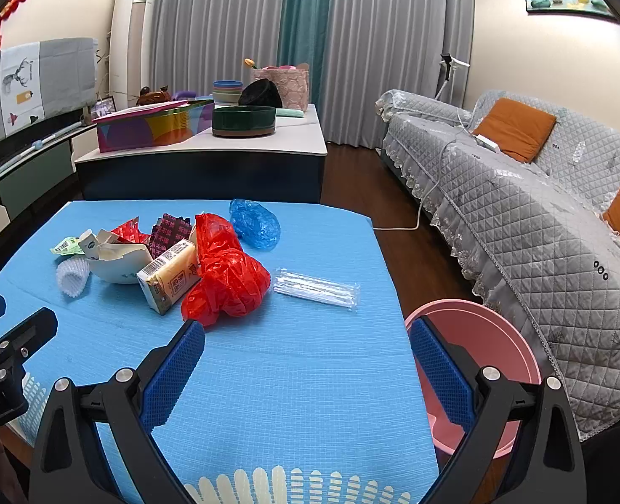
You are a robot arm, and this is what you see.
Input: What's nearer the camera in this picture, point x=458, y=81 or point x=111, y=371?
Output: Point x=111, y=371 is closer.
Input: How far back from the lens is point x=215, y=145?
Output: Estimated at 435 mm.
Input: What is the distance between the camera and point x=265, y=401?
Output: I'd say 191 mm.
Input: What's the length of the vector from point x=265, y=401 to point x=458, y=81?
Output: Roughly 2614 mm.
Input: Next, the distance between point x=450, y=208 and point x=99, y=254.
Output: My estimate is 995 mm.
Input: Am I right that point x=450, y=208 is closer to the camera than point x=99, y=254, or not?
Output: no
